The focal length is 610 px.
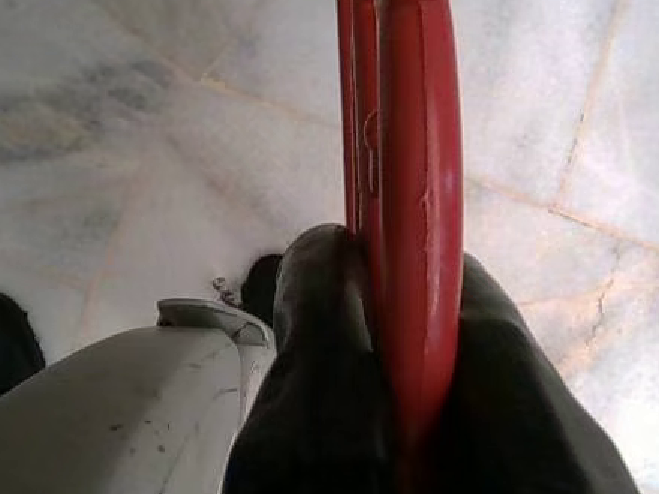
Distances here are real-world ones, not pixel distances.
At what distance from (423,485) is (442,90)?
39 millimetres

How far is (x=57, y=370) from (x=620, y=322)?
0.58 meters

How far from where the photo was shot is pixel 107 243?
618 millimetres

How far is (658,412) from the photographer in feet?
2.07

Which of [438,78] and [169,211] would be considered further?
[169,211]

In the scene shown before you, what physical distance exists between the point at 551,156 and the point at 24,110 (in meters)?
0.53

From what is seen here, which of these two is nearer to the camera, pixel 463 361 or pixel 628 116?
pixel 463 361

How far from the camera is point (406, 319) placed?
60mm

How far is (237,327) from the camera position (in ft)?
1.25

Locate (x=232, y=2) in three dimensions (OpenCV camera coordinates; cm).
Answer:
(-9.5, -23.9, 61.0)

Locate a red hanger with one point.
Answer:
(409, 156)

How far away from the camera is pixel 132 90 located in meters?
0.61

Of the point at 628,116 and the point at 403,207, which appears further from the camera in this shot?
the point at 628,116

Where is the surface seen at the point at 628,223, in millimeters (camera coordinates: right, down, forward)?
(294, -22, 619)

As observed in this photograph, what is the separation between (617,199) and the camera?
0.62 metres

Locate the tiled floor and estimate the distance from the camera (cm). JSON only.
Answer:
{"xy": [87, 124], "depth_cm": 61.7}

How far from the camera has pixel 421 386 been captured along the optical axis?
60 mm

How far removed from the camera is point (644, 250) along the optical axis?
621mm

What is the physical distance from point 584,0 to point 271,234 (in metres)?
0.37
